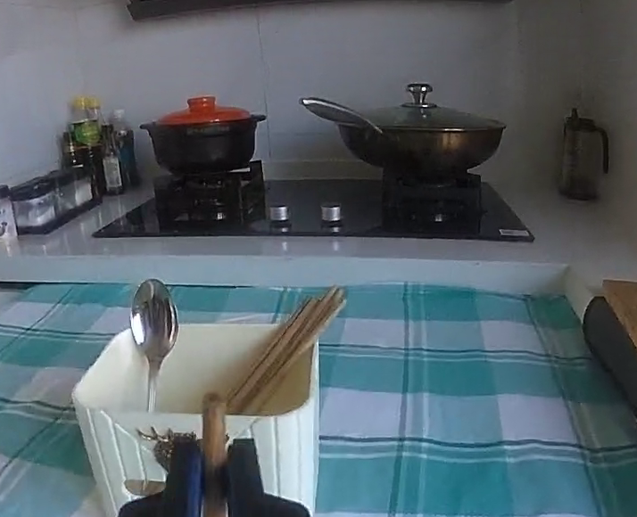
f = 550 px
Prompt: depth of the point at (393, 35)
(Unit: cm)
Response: Around 120.1 centimetres.

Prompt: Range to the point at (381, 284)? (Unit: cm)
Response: Around 78.2 centimetres.

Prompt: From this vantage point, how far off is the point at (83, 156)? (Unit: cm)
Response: Around 121.1 centimetres.

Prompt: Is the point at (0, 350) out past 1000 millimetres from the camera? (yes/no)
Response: No.

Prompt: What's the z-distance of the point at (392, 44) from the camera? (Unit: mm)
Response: Around 1209 millimetres.

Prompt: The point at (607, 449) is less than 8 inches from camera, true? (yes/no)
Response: No.

